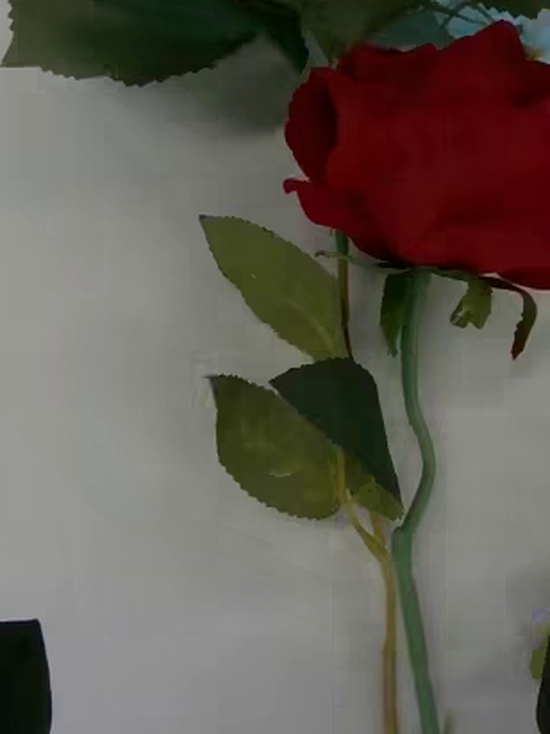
Distance from camera: which is greater, the surface at (x=290, y=533) or the surface at (x=479, y=158)? surface at (x=290, y=533)
Please give distance of the surface at (x=136, y=399) from the surface at (x=183, y=483). [inches] Just the number. 1.2
What distance separates the surface at (x=479, y=634) from the surface at (x=286, y=166)? [inches] Just the number. 6.5
